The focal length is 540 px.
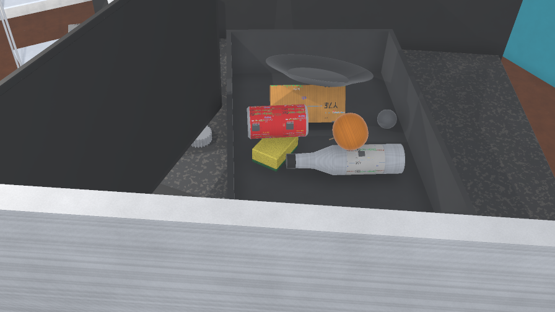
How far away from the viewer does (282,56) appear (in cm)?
126.8

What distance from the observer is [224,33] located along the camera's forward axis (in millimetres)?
1474

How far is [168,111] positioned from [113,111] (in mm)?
160

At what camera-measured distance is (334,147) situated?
107.1 cm

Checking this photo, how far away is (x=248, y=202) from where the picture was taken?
1.063 ft

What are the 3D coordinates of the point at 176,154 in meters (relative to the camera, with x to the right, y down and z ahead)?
(-0.180, -0.003, 0.971)

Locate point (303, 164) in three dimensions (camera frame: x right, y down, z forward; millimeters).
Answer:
(51, 18, 1071)

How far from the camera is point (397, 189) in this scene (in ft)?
3.53

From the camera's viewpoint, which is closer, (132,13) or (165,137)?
(132,13)

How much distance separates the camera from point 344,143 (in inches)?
40.53

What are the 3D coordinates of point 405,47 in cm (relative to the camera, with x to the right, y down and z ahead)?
(34.7, -29.3, 147.4)

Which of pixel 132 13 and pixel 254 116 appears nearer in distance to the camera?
pixel 132 13

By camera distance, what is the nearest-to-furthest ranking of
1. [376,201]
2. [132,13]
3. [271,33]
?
[132,13] < [376,201] < [271,33]

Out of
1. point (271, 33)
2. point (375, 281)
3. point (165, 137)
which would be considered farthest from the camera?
point (271, 33)

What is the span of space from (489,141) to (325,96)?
37.7 cm

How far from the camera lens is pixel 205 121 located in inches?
41.30

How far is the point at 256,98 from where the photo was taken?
1282mm

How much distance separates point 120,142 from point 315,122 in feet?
1.68

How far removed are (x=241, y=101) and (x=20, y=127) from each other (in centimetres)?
71.8

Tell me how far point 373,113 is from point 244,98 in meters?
0.30

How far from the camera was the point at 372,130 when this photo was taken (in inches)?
47.64

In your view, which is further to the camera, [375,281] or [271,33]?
[271,33]

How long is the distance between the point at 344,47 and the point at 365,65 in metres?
0.08
